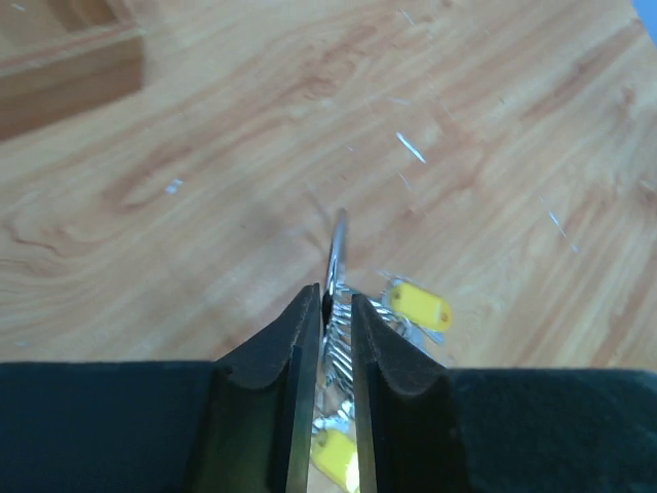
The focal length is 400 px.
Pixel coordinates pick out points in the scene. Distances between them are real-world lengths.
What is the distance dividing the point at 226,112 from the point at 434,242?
0.154 meters

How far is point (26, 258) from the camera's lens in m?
0.175

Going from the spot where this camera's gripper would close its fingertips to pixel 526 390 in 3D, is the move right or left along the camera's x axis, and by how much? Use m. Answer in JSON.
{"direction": "right", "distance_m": 0.016}

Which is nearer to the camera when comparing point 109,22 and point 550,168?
point 109,22

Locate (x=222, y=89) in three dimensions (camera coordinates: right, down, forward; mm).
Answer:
(-64, -91, 226)

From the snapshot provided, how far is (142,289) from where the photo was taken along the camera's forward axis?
0.193m

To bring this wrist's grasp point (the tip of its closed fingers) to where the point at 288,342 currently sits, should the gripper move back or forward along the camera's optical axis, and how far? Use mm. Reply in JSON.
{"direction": "back", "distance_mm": 57}

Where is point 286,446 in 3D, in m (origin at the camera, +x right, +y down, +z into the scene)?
(-0.007, 0.030, 0.062)

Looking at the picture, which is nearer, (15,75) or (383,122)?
(15,75)

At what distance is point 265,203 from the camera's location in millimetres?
225

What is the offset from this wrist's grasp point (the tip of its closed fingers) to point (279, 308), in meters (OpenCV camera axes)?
(-0.029, 0.013, 0.070)

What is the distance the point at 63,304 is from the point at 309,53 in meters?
0.198

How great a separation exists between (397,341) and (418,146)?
211 millimetres

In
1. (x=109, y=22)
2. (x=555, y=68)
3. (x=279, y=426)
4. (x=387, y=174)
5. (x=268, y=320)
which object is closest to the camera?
(x=279, y=426)

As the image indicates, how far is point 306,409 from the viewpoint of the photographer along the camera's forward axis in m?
0.096

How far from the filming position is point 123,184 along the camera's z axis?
0.646 feet

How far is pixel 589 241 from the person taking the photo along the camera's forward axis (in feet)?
1.114

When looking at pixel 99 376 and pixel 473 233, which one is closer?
pixel 99 376

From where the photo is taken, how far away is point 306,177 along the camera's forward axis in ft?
0.783

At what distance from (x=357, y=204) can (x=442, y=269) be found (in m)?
0.074

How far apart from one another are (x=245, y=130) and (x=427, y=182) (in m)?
0.126

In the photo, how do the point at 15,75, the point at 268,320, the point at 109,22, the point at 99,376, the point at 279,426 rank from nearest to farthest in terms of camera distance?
the point at 99,376 < the point at 279,426 < the point at 15,75 < the point at 109,22 < the point at 268,320

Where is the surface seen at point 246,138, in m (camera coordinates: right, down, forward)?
(-0.050, -0.064, 0.227)

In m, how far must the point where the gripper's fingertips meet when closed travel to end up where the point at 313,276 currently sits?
0.082

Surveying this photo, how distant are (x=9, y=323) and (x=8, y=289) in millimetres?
15

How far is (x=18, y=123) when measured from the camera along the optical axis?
6.82 inches

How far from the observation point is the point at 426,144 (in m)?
0.281
